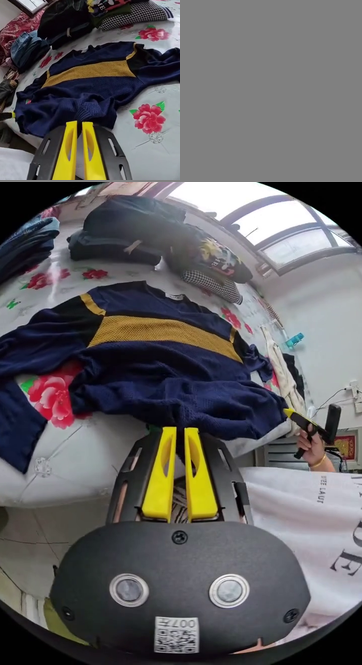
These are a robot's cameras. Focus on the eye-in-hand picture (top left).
> which one is more distant the point at (71,45) or the shirt at (93,79)
point at (71,45)
> Quick one: depth of the point at (127,63), in centimeters?
34.4
> delta depth the point at (161,95) vs the point at (136,145), in centimeters?
4.4
